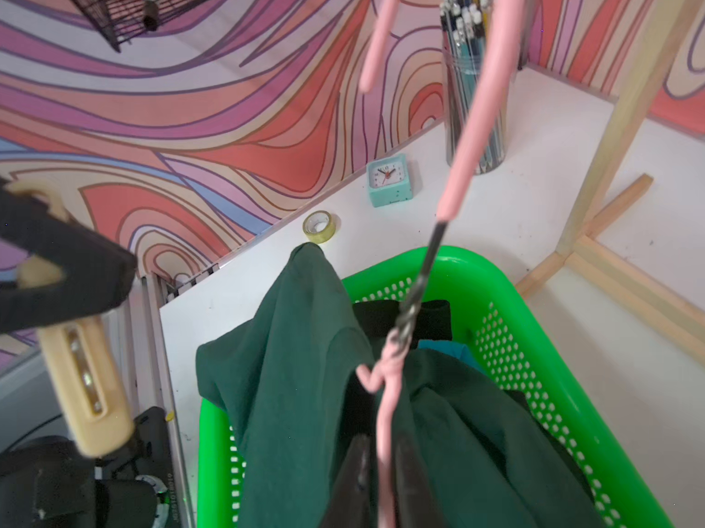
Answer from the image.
To be level with the small mint clock, the gripper must still advance 37 cm.
